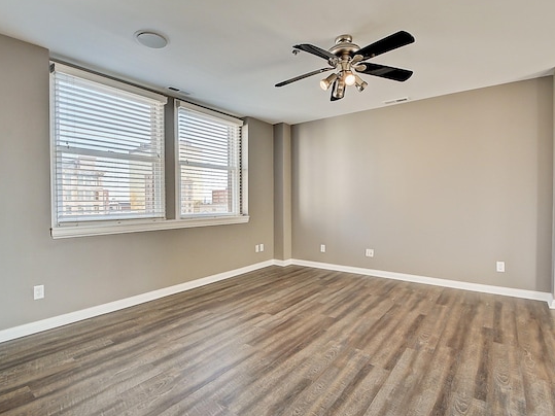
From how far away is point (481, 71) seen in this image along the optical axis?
332cm

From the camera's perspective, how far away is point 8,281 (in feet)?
8.28

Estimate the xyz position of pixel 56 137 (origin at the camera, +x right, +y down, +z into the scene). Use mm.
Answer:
(-2106, -670, 2812)

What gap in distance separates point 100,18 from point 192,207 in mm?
2396

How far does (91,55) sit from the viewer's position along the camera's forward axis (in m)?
2.81

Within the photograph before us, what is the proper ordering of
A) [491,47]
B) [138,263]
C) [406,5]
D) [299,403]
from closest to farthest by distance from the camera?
[299,403], [406,5], [491,47], [138,263]

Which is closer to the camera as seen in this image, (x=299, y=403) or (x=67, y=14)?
(x=299, y=403)

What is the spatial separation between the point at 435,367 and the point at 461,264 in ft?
7.79

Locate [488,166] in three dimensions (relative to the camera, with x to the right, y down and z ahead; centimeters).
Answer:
(268, -53, 390)

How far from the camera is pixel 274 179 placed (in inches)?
221

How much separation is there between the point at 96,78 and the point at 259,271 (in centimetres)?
353

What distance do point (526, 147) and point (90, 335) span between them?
16.8 ft

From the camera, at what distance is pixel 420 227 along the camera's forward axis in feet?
14.5

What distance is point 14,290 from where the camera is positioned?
2557 millimetres

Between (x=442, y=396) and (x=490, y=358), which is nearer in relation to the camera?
(x=442, y=396)

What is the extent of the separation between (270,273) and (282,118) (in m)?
2.64

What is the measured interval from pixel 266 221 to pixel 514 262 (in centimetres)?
358

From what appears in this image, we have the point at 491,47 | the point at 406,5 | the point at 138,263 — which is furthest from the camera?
the point at 138,263

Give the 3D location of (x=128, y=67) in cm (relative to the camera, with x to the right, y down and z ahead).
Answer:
(-154, -145, 307)

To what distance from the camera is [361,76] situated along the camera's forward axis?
3542mm

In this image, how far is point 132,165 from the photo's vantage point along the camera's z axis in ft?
11.3

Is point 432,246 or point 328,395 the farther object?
point 432,246

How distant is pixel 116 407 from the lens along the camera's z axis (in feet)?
5.68
